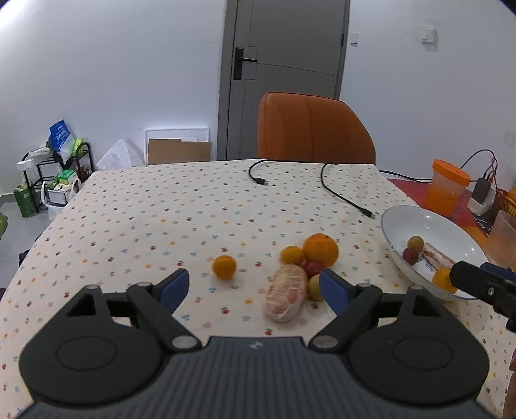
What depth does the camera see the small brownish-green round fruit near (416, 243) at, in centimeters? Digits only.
28.4
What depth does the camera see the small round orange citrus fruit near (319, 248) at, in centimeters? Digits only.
25.9
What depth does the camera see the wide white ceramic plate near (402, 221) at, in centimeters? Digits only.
33.0
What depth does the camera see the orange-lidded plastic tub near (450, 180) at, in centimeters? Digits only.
37.7
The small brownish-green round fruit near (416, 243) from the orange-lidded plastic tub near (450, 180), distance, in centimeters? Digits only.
23.3
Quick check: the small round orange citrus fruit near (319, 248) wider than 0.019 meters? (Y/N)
Y
